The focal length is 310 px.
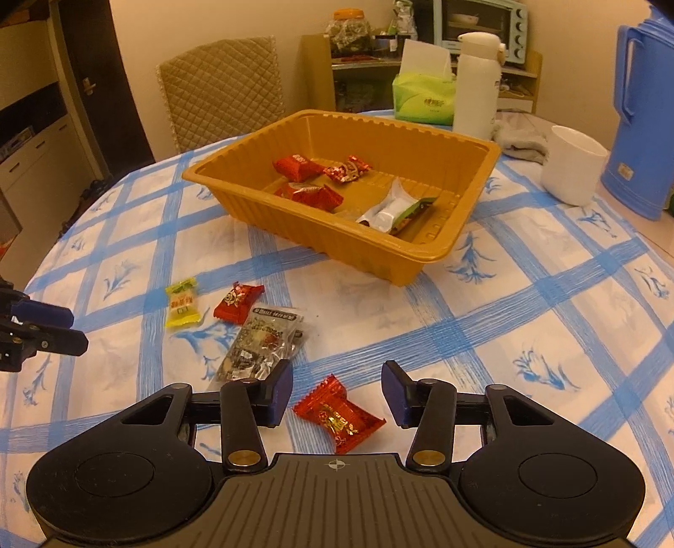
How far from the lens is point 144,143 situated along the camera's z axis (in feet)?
7.535

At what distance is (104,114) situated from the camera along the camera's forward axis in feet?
6.443

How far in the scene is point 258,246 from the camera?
29.6 centimetres

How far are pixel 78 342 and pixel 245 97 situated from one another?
107.2 cm

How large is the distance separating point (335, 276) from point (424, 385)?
0.175 meters

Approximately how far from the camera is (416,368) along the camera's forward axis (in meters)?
0.202

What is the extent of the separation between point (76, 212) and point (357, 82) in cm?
242.8

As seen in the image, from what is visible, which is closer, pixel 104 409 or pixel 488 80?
pixel 104 409

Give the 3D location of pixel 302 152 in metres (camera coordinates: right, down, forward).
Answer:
(-0.046, -0.189, 0.400)

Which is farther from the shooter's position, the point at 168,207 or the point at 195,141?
the point at 195,141

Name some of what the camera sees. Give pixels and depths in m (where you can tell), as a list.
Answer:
- clear snack packet (263,344)
- worktop (527,295): 0.230 m
- red candy (339,415): 0.168 m
- blue jug (645,110)
- white-green packet (394,211): 0.276 m
- orange tray (421,257): 0.176 m

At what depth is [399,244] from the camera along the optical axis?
0.602ft

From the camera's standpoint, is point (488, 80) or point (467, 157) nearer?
point (467, 157)

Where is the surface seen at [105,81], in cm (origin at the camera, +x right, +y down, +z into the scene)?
(-205.1, -186.2, 175.1)

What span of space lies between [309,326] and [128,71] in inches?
54.84

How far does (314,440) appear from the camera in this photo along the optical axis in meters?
0.175

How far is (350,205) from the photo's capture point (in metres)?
0.328

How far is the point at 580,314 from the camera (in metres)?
0.210
